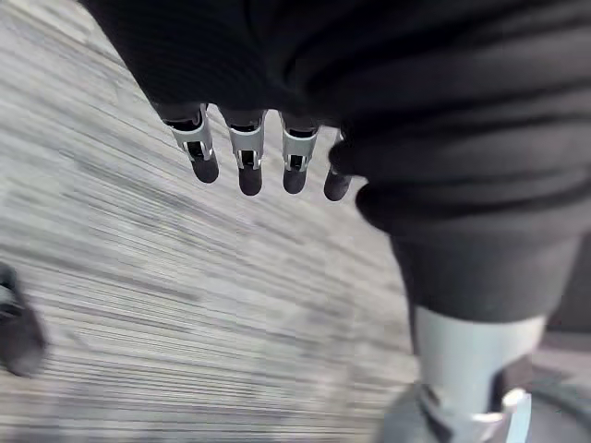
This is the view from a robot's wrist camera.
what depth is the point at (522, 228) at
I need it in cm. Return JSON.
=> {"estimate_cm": 6.5}
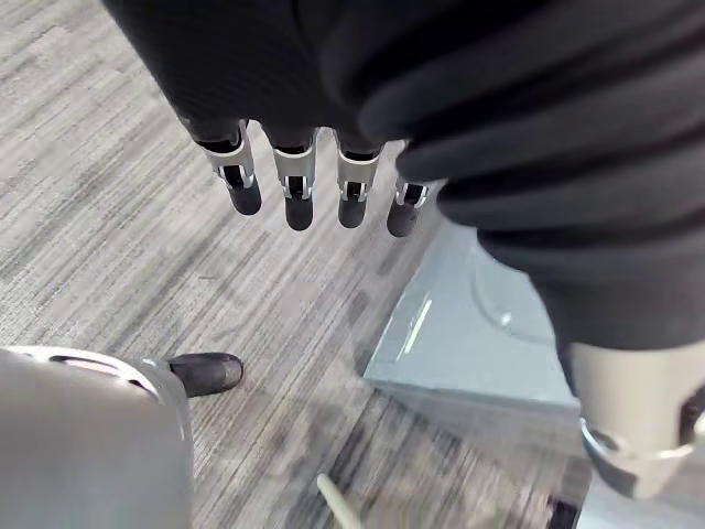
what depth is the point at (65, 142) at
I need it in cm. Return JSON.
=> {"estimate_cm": 56.3}
